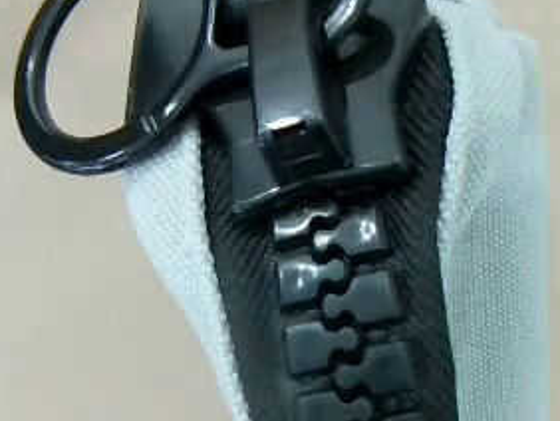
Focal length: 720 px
### Depth of pixel (374, 288) from the viewer? In centimeters, please. Leave out the unit.
8.0

### Tell me how far into the scene pixel (340, 42) sits, measured from the camera. In centimeters, please. Leave out the unit.
9.0

### Checking: how far is pixel (132, 302) from my camera right now? In centimeters, please. Leave out the unit.
36.8

